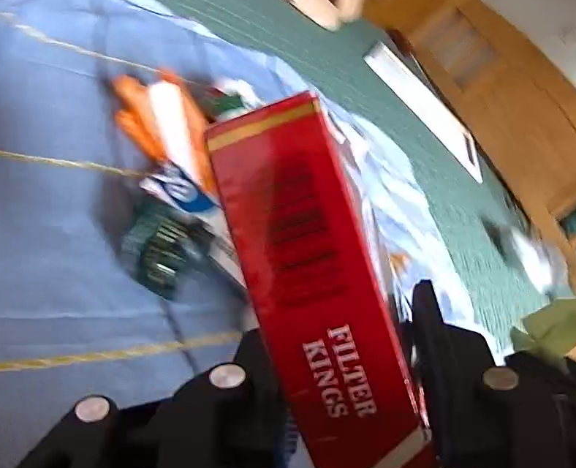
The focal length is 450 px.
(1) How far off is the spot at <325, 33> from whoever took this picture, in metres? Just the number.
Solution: 1.103
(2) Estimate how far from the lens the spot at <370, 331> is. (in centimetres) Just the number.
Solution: 8.0
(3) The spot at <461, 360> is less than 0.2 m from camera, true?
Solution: yes
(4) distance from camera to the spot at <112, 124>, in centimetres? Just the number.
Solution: 39.1
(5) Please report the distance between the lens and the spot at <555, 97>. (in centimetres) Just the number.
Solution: 137.9
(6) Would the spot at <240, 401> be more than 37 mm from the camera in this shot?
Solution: yes
